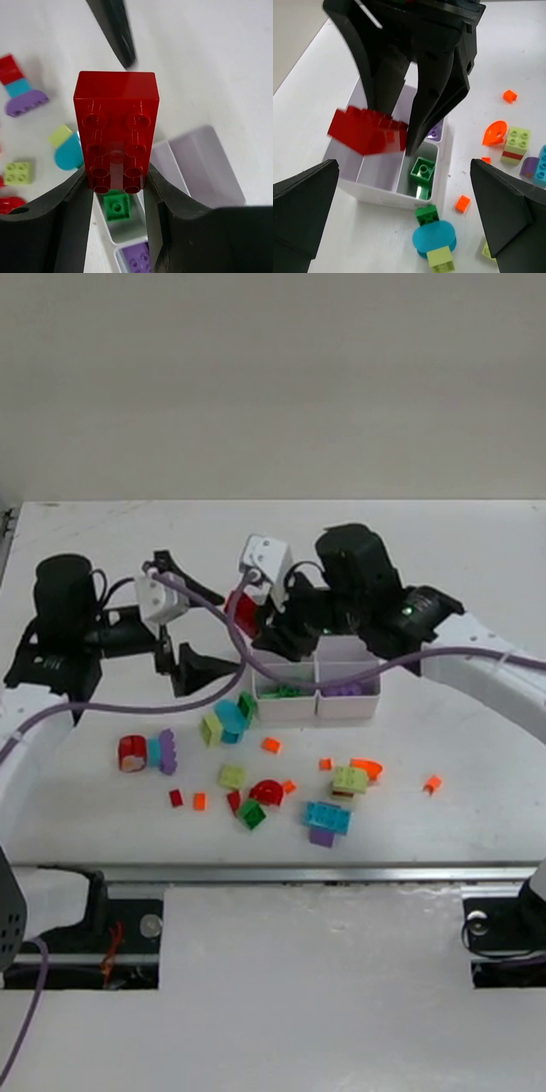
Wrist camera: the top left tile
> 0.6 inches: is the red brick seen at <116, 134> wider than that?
yes
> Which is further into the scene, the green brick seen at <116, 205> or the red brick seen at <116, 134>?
the green brick
